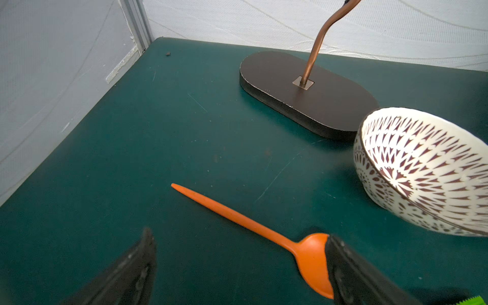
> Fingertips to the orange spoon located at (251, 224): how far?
6.2 cm
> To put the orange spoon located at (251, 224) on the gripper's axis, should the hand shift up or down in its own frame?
down
